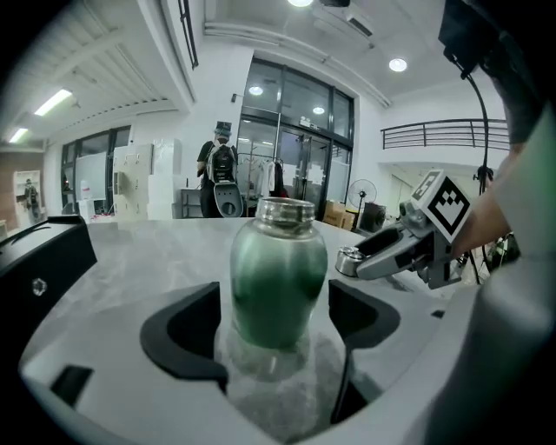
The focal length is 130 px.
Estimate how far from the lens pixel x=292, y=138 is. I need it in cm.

305.1 cm

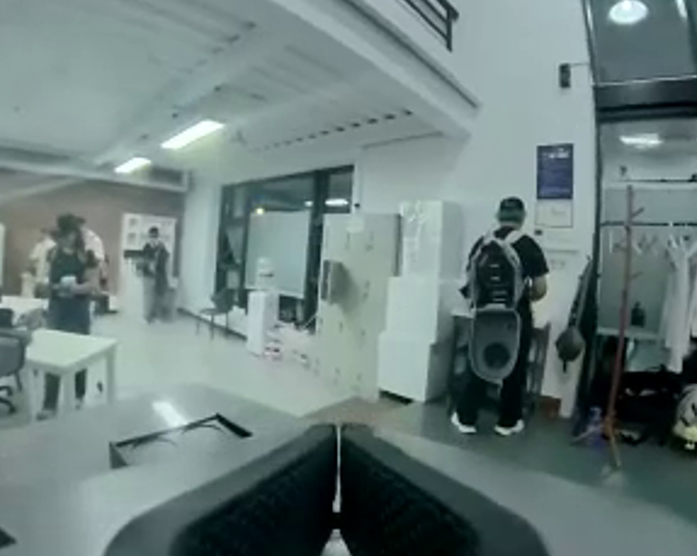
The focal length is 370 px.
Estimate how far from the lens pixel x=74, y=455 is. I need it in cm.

59.0 cm

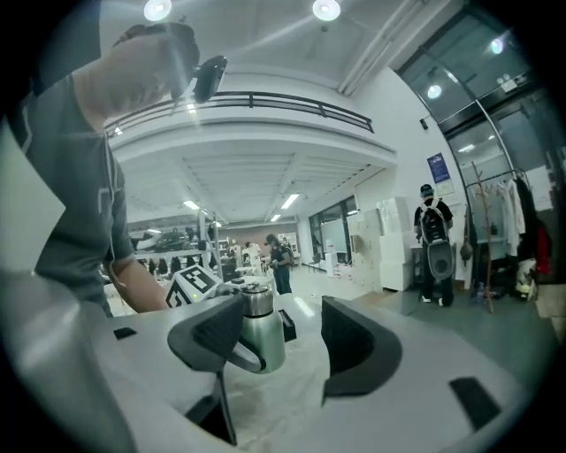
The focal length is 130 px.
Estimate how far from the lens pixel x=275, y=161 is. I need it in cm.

227.5 cm

